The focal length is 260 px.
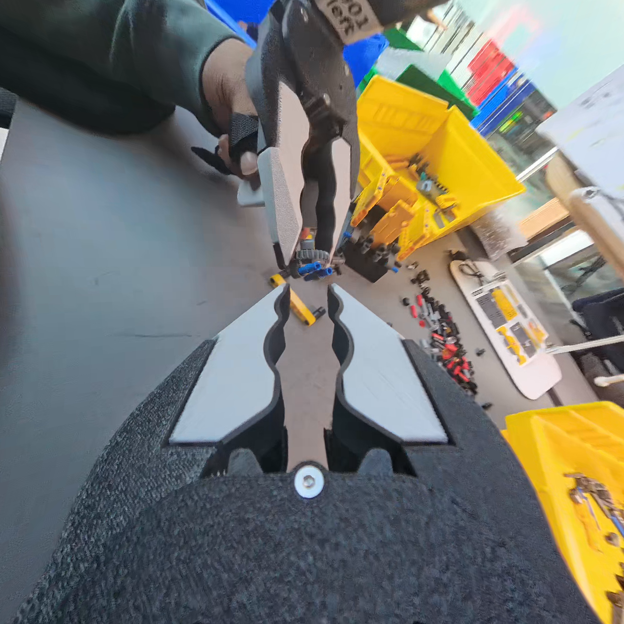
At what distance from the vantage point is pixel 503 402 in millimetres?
324

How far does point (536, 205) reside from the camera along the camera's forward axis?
13.726ft

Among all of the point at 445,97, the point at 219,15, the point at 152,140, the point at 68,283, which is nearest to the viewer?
the point at 68,283

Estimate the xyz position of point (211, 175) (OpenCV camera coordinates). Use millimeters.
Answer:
(-100, -135, 259)

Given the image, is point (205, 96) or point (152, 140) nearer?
point (205, 96)

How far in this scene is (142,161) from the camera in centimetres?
22.7

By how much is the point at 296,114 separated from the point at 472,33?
597.8cm

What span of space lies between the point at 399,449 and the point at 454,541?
0.020 m

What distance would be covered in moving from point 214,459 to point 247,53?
24.2cm

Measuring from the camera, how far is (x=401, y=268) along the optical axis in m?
0.350

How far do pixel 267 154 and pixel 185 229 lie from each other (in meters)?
0.111

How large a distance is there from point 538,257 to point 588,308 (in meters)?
1.888

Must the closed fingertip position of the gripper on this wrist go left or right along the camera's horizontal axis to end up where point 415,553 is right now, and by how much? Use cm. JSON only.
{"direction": "right", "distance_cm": 1.7}

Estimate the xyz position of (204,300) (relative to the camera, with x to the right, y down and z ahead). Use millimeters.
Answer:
(-81, -9, 198)

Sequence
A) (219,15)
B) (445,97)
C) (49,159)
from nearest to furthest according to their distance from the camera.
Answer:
(49,159) < (219,15) < (445,97)

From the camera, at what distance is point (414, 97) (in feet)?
1.324

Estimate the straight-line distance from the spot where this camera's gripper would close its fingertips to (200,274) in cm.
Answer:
10.4

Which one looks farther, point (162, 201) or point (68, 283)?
point (162, 201)

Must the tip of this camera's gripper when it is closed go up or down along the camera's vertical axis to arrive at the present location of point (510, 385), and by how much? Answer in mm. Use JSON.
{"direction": "down", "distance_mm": 113}

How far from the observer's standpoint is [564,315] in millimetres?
2634

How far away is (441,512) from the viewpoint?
0.047 m

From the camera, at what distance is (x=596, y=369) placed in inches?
83.93

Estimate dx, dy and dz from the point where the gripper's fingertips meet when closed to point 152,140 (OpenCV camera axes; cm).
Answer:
(-14.8, -14.5, 9.0)

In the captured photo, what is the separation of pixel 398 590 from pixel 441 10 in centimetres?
648.8

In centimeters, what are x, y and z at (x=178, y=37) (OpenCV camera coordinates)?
(-9.6, -19.7, 18.8)

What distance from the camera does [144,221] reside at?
203mm

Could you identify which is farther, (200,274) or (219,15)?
(219,15)
